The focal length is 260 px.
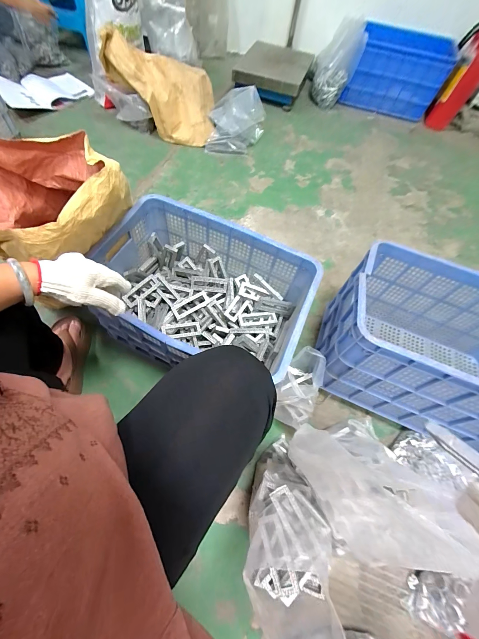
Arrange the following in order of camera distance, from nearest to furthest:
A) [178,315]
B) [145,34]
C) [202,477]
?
[202,477] < [178,315] < [145,34]

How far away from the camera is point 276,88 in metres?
1.437

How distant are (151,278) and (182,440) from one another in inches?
22.11

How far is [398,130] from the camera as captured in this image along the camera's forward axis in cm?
157.4

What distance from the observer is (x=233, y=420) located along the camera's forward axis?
0.316 m

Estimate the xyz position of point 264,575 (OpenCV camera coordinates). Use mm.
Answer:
(41, 470, 488)

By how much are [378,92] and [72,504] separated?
88.91 inches

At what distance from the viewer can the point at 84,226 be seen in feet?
1.488

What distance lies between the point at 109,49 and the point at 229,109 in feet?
1.825

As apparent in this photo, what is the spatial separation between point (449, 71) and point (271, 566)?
2354 mm

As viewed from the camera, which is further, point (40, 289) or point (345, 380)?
point (345, 380)

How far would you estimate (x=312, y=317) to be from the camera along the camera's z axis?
36.41 inches

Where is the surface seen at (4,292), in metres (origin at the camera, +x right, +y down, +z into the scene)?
(-0.308, -0.035, 0.317)

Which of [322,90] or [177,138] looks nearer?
[177,138]

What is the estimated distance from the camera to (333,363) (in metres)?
0.672

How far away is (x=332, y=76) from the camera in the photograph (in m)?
1.564

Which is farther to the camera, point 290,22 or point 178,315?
point 290,22

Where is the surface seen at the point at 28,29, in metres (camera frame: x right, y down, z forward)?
(-1.037, -1.413, 1.178)

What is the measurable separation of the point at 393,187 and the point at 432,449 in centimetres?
118.9

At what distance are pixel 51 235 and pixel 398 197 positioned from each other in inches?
57.30

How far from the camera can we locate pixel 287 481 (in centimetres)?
60.5

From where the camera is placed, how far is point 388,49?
1460 millimetres

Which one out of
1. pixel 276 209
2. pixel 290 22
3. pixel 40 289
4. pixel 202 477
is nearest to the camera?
pixel 202 477
